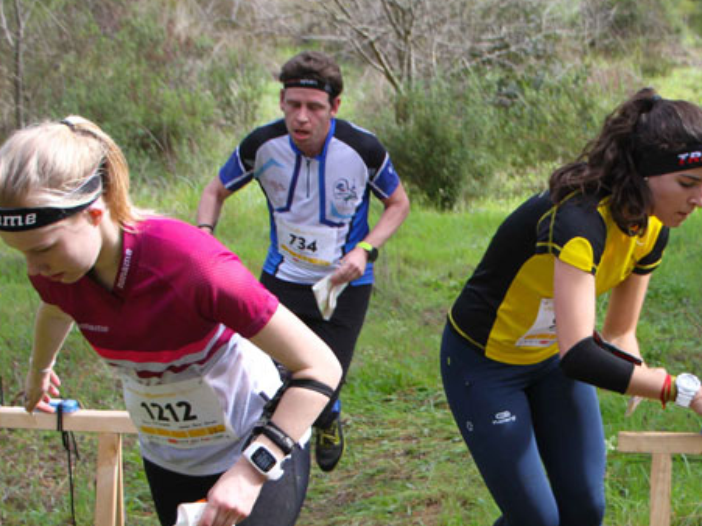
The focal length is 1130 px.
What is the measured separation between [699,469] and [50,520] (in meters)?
3.05

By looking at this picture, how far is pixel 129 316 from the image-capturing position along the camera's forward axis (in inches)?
112

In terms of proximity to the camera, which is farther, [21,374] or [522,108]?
[522,108]

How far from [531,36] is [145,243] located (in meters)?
16.3

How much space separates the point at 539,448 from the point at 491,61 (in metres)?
14.7

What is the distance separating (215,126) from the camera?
15.6 m

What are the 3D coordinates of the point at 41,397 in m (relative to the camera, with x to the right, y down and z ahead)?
(-0.94, 0.41, 3.48)

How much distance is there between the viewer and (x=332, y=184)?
18.8ft

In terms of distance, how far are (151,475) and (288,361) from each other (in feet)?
2.37

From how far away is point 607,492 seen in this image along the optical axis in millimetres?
5149

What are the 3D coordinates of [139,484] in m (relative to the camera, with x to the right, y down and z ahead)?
(-1.10, 1.15, 5.91)

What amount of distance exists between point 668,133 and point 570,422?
990 mm

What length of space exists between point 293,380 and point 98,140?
0.76m

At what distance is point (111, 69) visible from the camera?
15.4m

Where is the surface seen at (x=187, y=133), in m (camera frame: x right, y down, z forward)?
(-2.11, -1.67, 14.94)

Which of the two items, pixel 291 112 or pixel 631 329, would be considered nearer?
pixel 631 329

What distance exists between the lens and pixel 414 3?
51.5 ft

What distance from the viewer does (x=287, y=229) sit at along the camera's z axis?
5.79m

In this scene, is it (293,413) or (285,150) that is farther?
(285,150)

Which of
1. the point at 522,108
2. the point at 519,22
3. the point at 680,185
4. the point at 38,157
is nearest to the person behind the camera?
the point at 38,157

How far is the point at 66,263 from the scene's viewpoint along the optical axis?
270 cm

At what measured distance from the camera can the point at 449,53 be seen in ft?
54.4

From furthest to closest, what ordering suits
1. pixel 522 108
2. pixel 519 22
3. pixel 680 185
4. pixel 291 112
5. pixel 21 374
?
pixel 519 22, pixel 522 108, pixel 21 374, pixel 291 112, pixel 680 185
